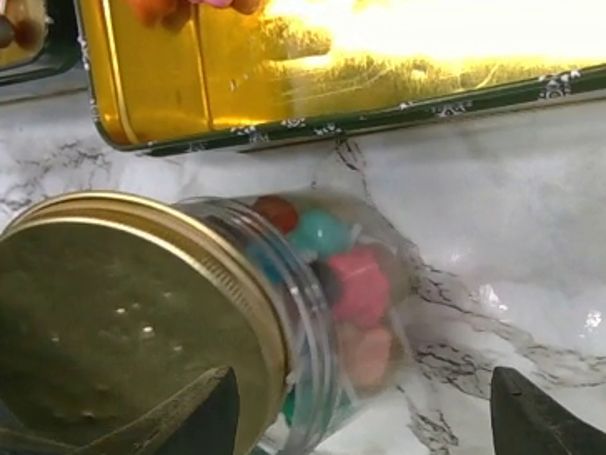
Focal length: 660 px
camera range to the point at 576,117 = 176 millimetres
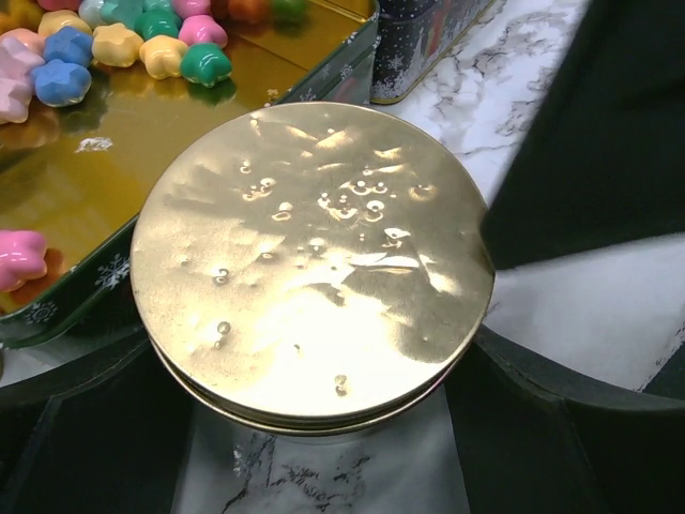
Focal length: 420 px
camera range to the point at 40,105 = 194 millimetres
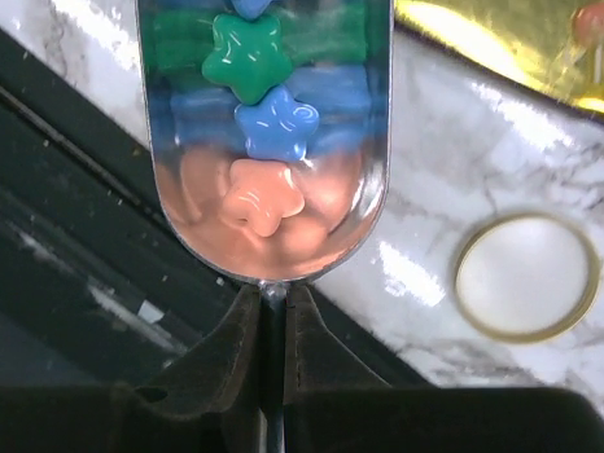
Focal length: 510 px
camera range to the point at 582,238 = 305 millimetres
